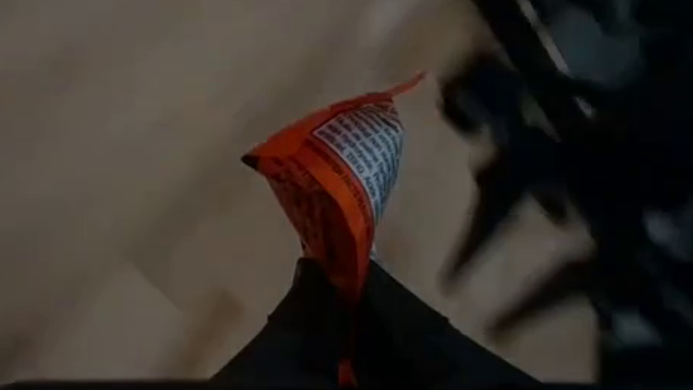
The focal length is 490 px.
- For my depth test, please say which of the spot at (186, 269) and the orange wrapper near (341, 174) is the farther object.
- The spot at (186, 269) is the farther one.
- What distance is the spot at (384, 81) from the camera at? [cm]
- The camera is 42.3 cm from the spot at (384, 81).
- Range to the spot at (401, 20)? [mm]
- Looks like 474 mm.
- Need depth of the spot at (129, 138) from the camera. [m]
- The depth is 0.239 m.
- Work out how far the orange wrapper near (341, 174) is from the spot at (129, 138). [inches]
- I get 7.5 in.
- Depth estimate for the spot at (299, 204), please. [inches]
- 3.5 in.
